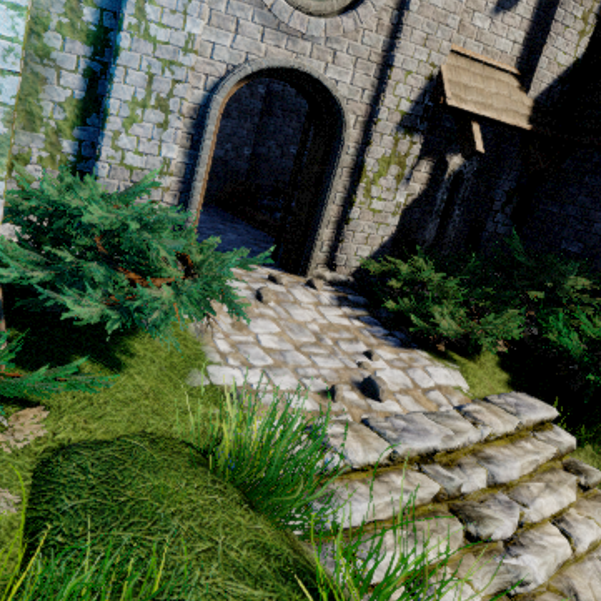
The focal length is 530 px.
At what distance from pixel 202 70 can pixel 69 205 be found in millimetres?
3046

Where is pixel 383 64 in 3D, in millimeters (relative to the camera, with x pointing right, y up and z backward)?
(1152, 3387, -7586)

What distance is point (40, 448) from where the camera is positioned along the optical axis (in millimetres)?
3158

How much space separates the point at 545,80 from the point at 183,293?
802 centimetres

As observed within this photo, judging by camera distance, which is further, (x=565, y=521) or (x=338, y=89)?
(x=338, y=89)

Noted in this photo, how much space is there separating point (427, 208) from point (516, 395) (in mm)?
3426

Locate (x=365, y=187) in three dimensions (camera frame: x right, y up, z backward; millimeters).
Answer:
(923, 1718, -8095)

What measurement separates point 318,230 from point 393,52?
2707 mm

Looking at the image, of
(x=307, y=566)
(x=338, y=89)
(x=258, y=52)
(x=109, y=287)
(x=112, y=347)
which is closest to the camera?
(x=307, y=566)

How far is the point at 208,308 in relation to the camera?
4150 mm

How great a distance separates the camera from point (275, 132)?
1322 cm

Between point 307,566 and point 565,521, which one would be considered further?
point 565,521

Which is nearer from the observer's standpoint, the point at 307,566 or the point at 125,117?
the point at 307,566

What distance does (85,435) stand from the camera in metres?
3.49

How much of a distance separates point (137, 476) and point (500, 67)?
28.0 ft

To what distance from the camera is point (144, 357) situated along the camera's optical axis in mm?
4659

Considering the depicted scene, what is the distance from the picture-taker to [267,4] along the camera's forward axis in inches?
248

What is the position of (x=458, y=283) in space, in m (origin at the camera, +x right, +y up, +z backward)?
(2.13, 0.27, -7.88)

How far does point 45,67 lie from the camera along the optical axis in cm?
537

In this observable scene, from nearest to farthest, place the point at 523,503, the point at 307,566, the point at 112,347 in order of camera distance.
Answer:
the point at 307,566 → the point at 112,347 → the point at 523,503

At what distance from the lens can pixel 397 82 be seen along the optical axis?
7.69 m

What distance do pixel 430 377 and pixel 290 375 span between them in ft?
6.18

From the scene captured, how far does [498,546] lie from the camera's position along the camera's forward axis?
16.6ft
